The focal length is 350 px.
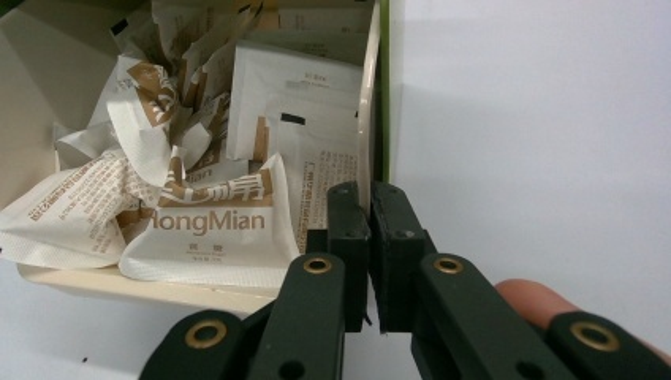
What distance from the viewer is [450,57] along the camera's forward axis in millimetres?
262

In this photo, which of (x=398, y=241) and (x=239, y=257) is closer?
(x=398, y=241)

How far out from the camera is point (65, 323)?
181 mm

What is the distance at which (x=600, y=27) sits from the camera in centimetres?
25.8

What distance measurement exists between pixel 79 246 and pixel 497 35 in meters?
0.308

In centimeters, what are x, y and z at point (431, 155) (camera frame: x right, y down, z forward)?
(5.9, -2.1, 21.0)

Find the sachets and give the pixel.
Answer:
[204, 230]

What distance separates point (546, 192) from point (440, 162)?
2.28 inches

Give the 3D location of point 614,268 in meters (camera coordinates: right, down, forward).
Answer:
(0.128, 0.036, 0.156)

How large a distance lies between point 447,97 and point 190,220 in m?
0.189

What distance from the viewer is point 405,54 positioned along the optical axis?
0.273 m

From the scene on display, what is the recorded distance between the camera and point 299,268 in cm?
6.9

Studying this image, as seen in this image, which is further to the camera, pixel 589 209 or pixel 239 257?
pixel 589 209

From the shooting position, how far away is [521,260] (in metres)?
0.164

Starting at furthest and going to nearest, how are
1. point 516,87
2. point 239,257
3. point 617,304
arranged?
point 516,87, point 617,304, point 239,257

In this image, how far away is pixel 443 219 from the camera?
18.3cm

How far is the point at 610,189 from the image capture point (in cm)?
17.9

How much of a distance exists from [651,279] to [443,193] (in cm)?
9.6
